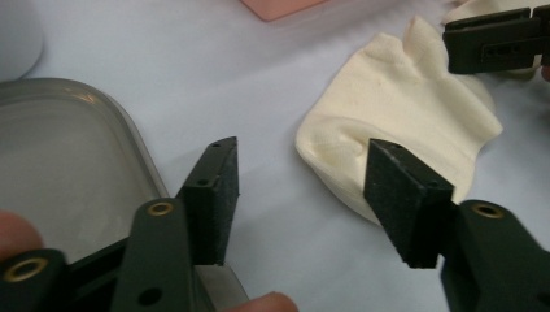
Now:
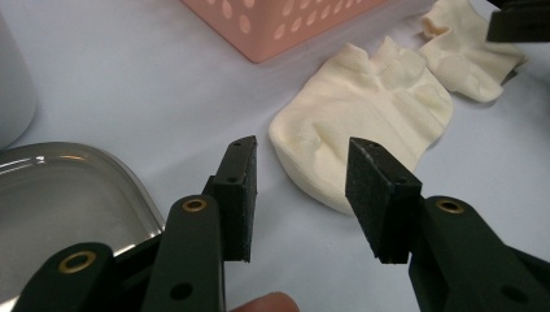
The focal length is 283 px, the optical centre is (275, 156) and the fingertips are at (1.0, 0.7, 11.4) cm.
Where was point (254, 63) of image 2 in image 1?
[265, 21]
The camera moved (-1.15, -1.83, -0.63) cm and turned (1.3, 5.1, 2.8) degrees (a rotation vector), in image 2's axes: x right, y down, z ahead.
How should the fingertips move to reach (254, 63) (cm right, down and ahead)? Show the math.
Same point in image 1: (265, 21)
Lens distortion: small
Without the rotation = (265, 21) rotated by (-1.3, -5.1, -2.8) degrees = (233, 29)
Shift in y = 29 - 63 = -34 px
Pixels from centre = 29 - 156 = -127 px
Depth = (focal length * move down - pixels from centre * move ahead) / shift = (283 * (-1.83) - (-127) * (-0.63)) / (-34) = (-517.89 - 80.01) / (-34) = -597.9 / (-34) = 17.6 cm
Right of the camera = (x - centre x) * depth / focal length = (254 - 275) * 17.6 / 283 = -1.3 cm
Down from the camera = (y - centre y) * depth / focal length = (63 - 156) * 17.6 / 283 = -5.8 cm
From the fingertips = (right, down, depth) - fingertips = (-1.3, -5.8, 17.6) - (1.0, 0.7, 11.4) = (-2.3, -6.5, 6.2) cm
Between the fingers? no
